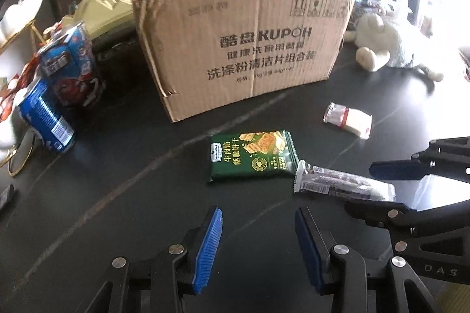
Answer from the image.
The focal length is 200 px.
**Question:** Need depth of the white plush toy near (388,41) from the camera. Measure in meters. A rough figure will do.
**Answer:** Estimated at 0.29 m.

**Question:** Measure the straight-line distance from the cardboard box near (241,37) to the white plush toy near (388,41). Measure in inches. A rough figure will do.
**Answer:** About 13 in apart.

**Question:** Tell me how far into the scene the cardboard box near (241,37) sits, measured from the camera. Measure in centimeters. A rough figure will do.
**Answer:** It's roughly 16 cm from the lens.

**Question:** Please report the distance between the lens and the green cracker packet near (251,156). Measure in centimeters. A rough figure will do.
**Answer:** Approximately 19 cm.

